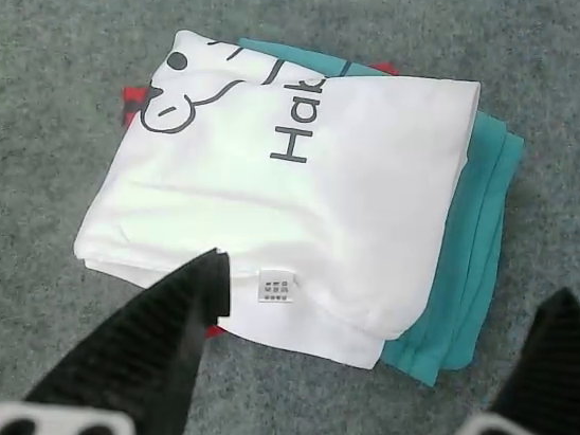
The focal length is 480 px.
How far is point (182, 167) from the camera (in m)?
0.227
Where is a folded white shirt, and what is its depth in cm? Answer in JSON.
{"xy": [285, 196], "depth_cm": 21.5}
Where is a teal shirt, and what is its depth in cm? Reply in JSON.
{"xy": [475, 259], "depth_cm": 23.3}
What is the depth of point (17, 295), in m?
0.283
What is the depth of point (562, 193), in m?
0.301
